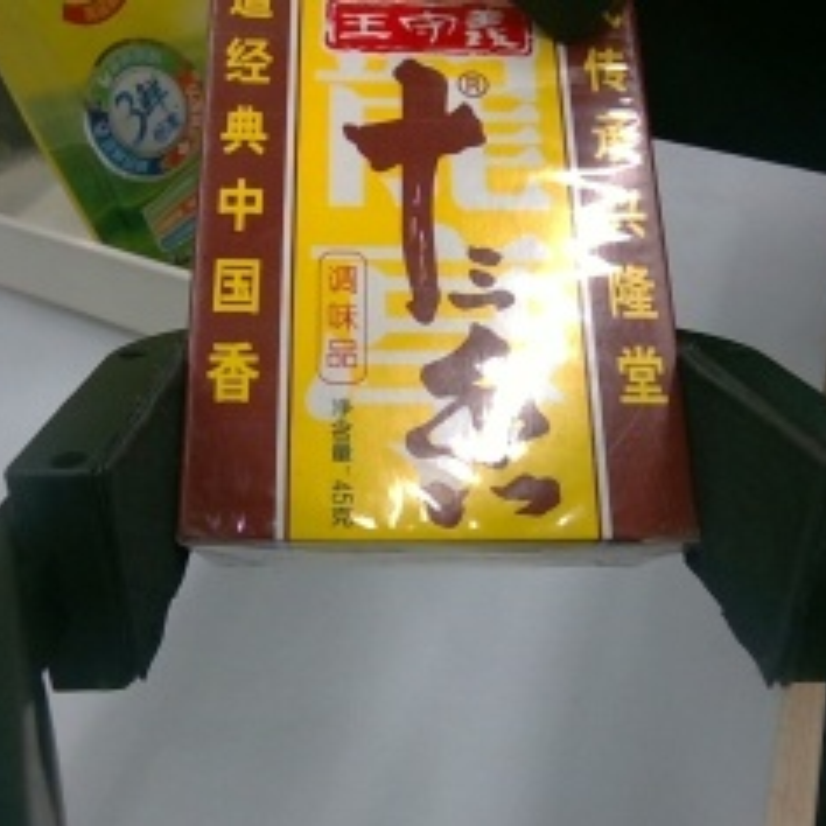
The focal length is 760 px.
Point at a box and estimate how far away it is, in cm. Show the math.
Location: (435, 393)
Endpoints: (194, 281), (666, 281)
Apparent span = 666 - 194 = 472 px
True span ≈ 5.3 cm
Distance from the camera = focal length * true span / apparent span = 760 * 5.3 / 472 = 8.5 cm
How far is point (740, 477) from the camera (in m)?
0.074
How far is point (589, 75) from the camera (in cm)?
9.4
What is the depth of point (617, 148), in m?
0.091
